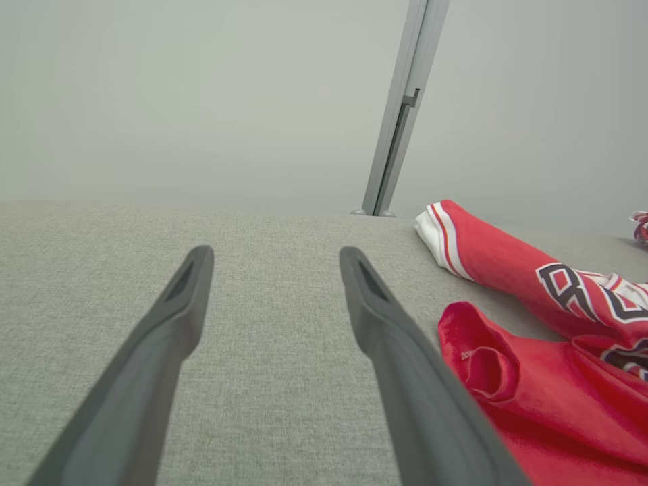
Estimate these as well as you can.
From this vantage point, how far off is the garment located at (563, 377)? In metres, please. Digits only. -> 0.223
distance from camera to the spot at (100, 59)? In metres, please. Digits only. -> 0.535
The spot at (639, 179) — depth? In metres, please. Digits only. -> 0.800
The spot at (235, 348) is less than 0.5 meters from camera, true? Write 1 for yes and 0 for no. -> 1
Find the depth of the spot at (443, 37). In metres, please. Digits only. -> 0.596
